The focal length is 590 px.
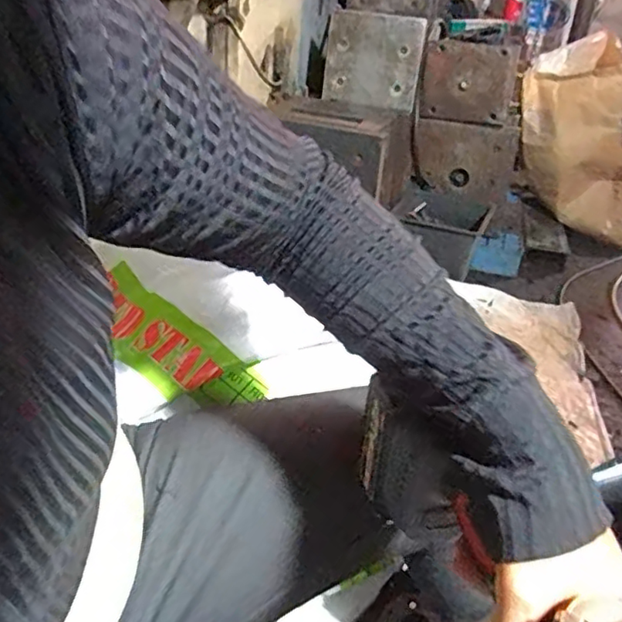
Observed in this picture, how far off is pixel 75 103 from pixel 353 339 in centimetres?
21.9

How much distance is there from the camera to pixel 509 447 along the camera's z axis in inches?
11.96

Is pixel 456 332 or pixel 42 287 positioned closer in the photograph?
pixel 42 287

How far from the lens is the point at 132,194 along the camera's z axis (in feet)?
0.89

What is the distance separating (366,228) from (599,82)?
1654 millimetres

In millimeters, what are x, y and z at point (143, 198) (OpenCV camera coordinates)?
(-78, -52, 274)

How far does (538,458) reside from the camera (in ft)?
0.97

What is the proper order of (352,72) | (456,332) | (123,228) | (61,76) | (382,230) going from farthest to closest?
(352,72) → (382,230) → (456,332) → (123,228) → (61,76)

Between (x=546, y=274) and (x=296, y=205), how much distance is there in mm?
1592

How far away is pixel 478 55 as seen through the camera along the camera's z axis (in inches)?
61.72

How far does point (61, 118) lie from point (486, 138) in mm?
1624

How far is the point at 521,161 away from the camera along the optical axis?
202.6 centimetres

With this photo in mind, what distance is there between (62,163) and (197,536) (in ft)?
1.13

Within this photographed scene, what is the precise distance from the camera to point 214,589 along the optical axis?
46.7 cm

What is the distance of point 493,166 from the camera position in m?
1.71

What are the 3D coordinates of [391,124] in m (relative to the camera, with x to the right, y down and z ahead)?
(0.220, -0.508, 1.594)

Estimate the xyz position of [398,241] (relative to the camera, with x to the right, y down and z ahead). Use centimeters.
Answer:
(5.4, -4.3, 36.7)

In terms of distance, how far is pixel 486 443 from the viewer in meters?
0.32

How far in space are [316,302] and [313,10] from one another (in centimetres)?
166.2

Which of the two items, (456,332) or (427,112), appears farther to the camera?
(427,112)

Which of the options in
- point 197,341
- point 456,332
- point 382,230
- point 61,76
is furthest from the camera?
point 197,341

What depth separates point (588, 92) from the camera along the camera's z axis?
5.573 feet

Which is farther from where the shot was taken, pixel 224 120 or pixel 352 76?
pixel 352 76
